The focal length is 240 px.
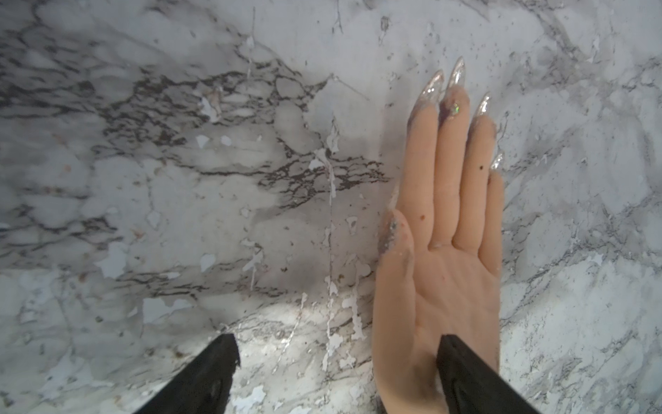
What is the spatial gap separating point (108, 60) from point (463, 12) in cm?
18.1

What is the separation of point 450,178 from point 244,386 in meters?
0.145

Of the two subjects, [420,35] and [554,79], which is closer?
[420,35]

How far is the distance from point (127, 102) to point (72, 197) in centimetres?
3.7

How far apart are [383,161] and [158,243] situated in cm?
11.2

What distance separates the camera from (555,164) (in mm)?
196

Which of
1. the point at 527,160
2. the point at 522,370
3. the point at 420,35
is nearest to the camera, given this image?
the point at 420,35

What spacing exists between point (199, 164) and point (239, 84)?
3.6cm

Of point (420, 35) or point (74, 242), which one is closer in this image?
point (74, 242)

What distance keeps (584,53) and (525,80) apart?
82 mm

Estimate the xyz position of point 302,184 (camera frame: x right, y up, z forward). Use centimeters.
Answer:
(-1.4, 1.0, 11.6)

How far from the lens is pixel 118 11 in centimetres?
8.6

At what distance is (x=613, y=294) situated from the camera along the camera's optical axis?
0.866ft

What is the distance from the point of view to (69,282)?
0.087 meters

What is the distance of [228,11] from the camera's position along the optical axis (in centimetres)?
9.8

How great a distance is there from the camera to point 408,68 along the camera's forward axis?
0.133m

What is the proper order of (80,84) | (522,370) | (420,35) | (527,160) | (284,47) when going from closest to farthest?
(80,84), (284,47), (420,35), (527,160), (522,370)

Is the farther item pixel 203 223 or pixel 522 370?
pixel 522 370

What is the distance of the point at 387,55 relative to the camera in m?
0.127

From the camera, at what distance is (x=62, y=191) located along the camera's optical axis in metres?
0.085

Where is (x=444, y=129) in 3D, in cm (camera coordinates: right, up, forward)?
(6.2, 3.9, 12.9)

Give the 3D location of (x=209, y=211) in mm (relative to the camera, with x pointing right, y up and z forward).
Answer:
(-52, -2, 102)

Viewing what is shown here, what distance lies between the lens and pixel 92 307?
9.0cm
